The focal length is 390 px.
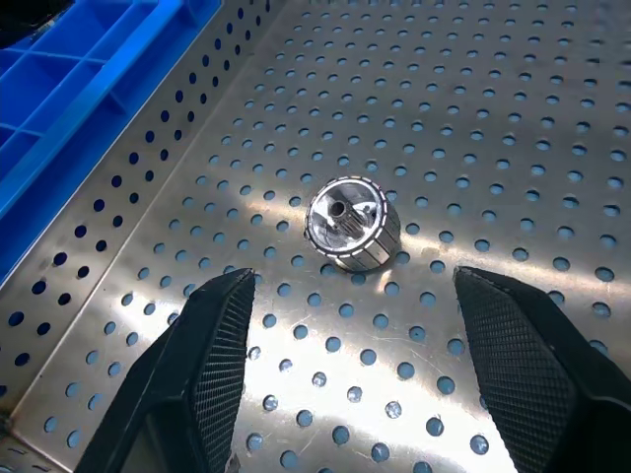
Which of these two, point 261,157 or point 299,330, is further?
point 261,157

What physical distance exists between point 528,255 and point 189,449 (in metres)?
0.17

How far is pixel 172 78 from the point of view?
239 millimetres

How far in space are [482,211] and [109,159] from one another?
0.663 feet

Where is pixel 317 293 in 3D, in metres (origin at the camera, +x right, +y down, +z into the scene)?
(0.005, 0.028, 0.193)

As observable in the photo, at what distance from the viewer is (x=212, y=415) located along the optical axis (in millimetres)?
69

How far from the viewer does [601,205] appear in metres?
0.18

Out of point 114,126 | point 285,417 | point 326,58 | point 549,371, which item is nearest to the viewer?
point 549,371

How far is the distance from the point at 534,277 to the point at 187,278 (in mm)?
176

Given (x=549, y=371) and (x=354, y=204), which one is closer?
(x=549, y=371)

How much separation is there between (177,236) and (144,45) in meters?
0.11

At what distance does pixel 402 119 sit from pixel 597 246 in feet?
0.40

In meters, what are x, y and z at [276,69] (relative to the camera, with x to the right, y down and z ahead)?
(-0.024, -0.124, 0.287)

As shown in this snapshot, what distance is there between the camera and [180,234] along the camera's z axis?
0.765ft

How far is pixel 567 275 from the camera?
0.17 meters

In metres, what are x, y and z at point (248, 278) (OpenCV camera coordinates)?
(-0.015, 0.011, 0.099)

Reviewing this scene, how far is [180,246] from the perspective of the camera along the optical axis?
0.751 feet

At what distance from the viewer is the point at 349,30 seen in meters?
0.29

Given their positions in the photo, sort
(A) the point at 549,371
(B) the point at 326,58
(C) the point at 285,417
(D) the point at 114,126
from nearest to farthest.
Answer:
(A) the point at 549,371
(C) the point at 285,417
(D) the point at 114,126
(B) the point at 326,58

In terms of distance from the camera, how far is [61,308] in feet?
0.70

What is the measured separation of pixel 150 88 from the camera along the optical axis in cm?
22.9

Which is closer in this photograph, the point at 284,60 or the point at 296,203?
the point at 296,203

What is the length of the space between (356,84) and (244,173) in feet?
0.32
